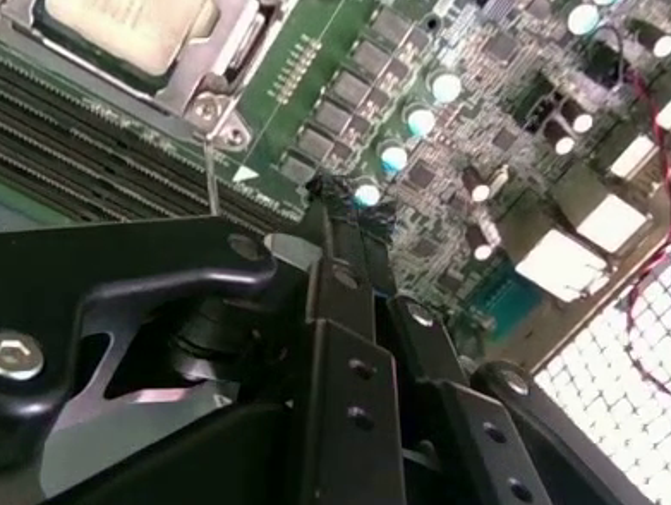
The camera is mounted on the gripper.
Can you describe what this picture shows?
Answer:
A black robotic gripper reaches over a green computer circuit board, with a processor socket and memory slots at the upper left and a white mesh surface at the lower right.
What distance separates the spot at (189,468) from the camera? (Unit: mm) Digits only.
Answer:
71
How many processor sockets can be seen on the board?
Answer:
One
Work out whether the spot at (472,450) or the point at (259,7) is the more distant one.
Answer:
point at (259,7)
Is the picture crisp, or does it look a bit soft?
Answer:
A bit soft, with some bright glare
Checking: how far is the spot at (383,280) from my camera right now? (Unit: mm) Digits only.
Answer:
134
